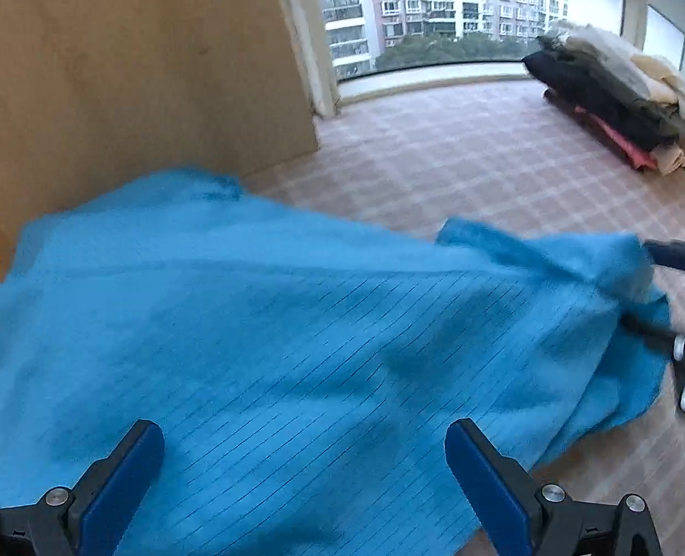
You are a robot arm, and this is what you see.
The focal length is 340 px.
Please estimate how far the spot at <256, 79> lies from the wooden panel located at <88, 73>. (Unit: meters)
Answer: About 0.164 m.
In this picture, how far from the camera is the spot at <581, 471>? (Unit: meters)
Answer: 0.141 m from the camera.
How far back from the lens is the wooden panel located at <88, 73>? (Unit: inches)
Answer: The camera is 8.1 in from the wooden panel located at <88, 73>.
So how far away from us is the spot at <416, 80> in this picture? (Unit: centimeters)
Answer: 40.3 cm.
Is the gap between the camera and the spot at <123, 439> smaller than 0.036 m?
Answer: No.
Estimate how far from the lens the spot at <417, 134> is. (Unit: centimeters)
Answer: It's roughly 35.4 cm from the lens.
